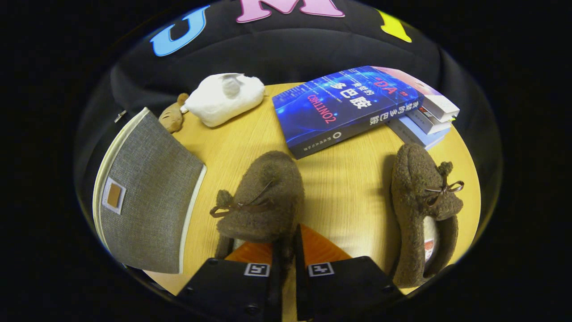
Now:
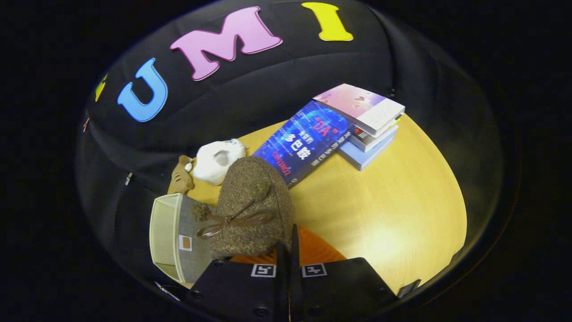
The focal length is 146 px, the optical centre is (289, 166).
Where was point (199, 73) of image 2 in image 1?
[246, 17]
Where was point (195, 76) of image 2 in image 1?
[241, 18]
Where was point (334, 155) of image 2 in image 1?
[386, 128]
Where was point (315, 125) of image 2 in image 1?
[375, 82]
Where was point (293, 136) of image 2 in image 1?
[343, 84]
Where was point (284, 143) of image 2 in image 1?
[328, 89]
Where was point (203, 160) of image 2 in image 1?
[207, 85]
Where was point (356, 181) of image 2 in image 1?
hidden
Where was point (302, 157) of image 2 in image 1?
[358, 106]
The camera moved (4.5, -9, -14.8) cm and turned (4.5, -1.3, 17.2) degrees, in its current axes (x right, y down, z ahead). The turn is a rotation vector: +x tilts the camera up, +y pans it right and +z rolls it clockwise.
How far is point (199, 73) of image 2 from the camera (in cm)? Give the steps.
In image 1: (246, 17)
Lens distortion: too large to triangulate
Depth ~ 36.2 cm
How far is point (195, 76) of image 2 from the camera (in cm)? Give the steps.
In image 1: (241, 18)
Lens distortion: too large to triangulate
Depth ~ 36.5 cm
